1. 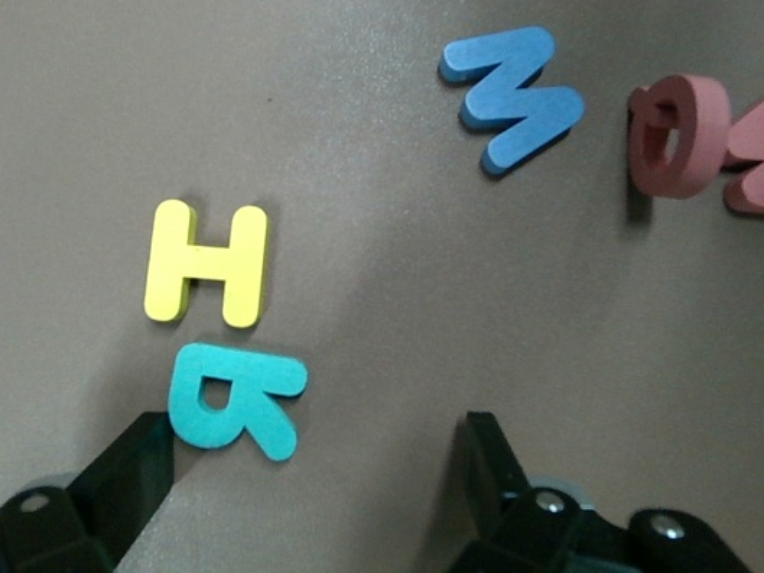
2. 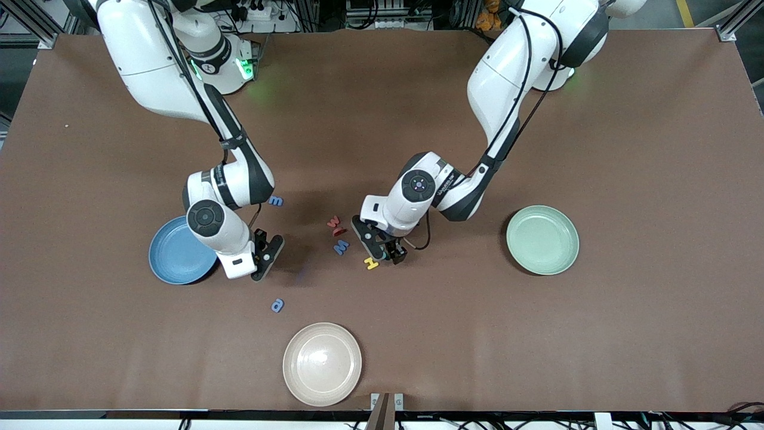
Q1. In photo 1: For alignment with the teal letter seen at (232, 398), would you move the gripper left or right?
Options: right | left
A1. left

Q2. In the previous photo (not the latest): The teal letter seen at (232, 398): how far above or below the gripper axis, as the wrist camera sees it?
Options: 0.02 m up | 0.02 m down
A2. 0.02 m up

